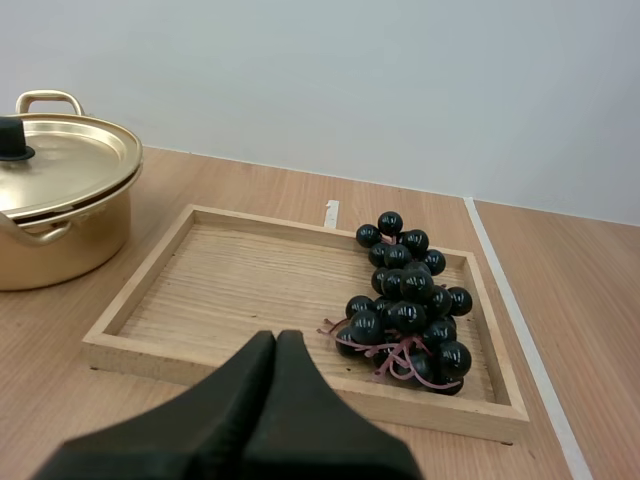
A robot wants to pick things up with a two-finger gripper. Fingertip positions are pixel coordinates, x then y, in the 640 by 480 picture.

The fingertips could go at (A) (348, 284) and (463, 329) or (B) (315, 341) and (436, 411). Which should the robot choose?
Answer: A

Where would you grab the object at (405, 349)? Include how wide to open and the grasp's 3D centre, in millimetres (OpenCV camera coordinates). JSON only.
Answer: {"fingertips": [[331, 326], [474, 380]], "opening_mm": 90, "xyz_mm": [47, 67, 235]}

